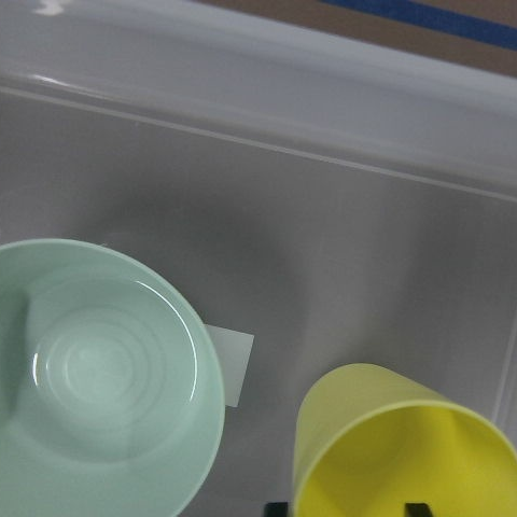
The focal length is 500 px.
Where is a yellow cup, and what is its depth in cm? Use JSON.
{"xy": [413, 452], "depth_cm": 21.8}
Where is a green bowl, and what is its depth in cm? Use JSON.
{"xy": [85, 377], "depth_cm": 22.6}
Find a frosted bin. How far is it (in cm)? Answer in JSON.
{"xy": [397, 97], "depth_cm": 15.5}
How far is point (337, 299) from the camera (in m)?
0.23
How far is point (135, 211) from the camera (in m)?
0.22
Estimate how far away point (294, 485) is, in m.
0.16
